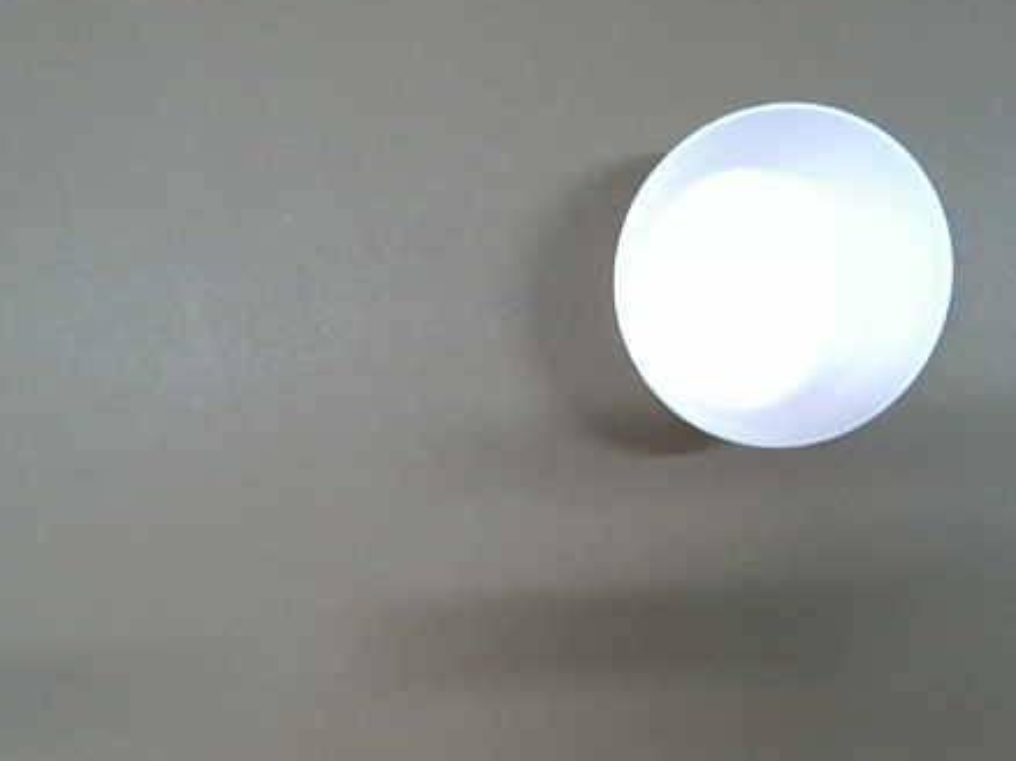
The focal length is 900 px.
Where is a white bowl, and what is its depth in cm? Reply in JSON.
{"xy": [785, 249], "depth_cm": 35.5}
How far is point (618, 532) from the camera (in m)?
0.372
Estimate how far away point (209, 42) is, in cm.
35.0
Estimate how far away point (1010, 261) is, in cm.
35.9
